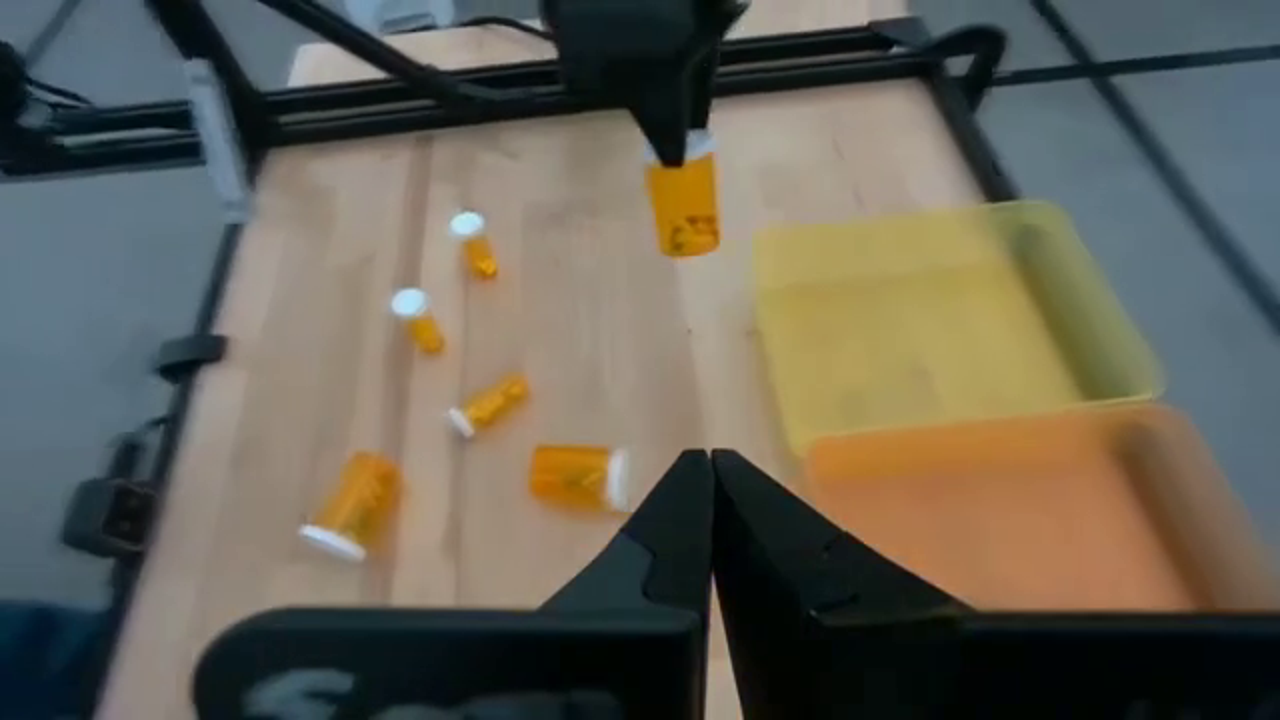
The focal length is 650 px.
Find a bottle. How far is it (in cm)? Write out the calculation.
Location: (495, 401)
Edges: (454, 427), (525, 382)
Apparent size = √((525 − 454)² + (427 − 382)²) = 84 px
Real size ≈ 6.5 cm
Distance = focal length × real size ÷ apparent size = 650 × 6.5 ÷ 84 = 50.3 cm
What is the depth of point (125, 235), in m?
1.79
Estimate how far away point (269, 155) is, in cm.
69.7
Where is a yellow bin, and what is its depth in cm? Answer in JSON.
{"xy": [941, 317], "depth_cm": 54.2}
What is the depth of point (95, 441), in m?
1.45
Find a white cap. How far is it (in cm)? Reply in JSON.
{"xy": [323, 539], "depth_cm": 42.6}
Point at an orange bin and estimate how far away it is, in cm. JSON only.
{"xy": [1069, 511], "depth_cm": 45.0}
